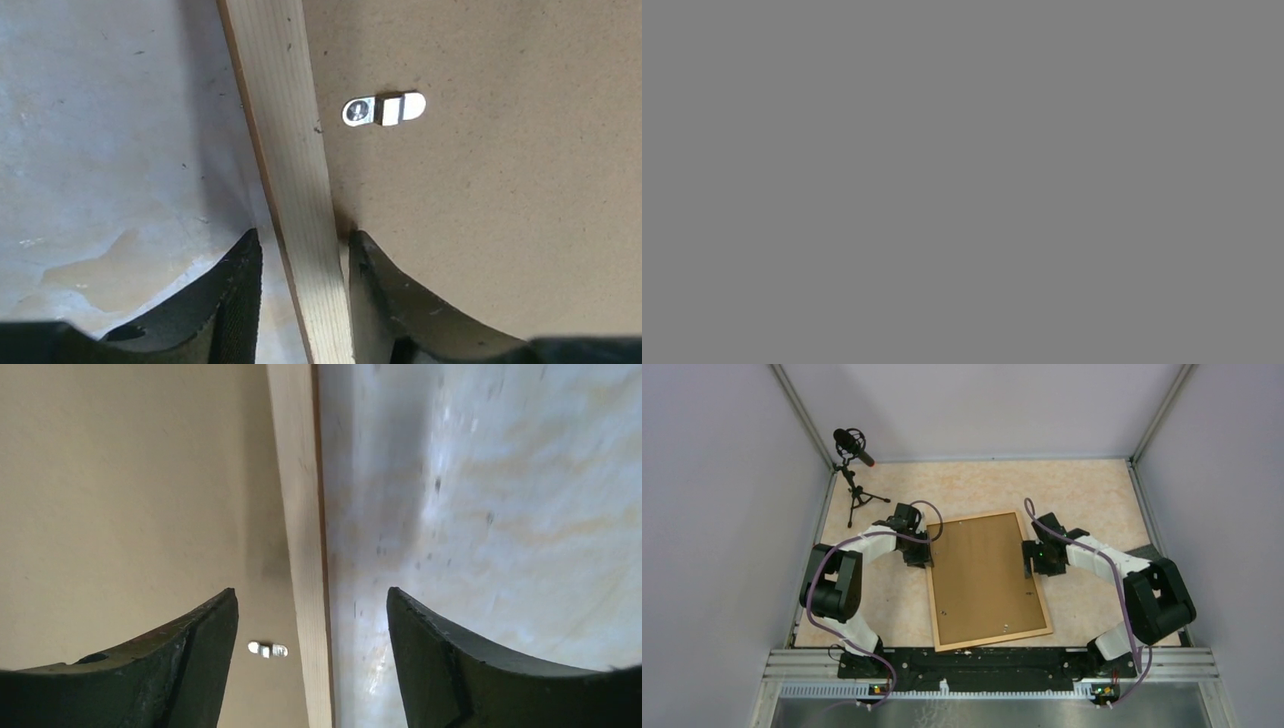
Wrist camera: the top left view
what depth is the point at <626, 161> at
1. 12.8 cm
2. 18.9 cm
2. 18.9 cm
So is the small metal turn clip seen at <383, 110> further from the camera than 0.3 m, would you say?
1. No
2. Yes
1. No
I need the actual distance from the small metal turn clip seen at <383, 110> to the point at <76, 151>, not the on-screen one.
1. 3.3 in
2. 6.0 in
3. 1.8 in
1. 3.3 in
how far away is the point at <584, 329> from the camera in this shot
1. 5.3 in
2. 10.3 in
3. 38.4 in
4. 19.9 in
2. 10.3 in
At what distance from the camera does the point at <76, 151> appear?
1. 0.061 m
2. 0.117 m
2. 0.117 m
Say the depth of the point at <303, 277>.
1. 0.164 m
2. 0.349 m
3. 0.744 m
1. 0.164 m
